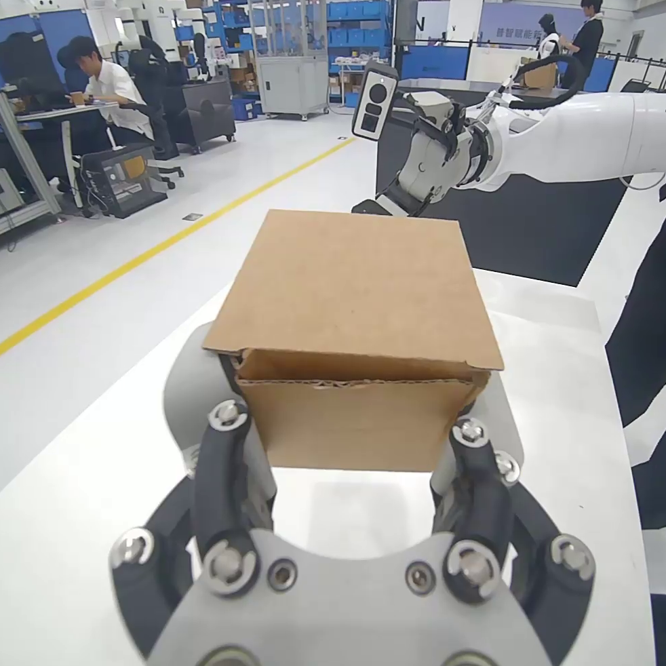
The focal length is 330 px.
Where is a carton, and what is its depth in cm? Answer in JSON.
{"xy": [352, 325], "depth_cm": 9.7}
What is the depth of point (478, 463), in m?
0.083
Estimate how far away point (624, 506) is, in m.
0.288
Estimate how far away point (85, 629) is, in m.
0.231
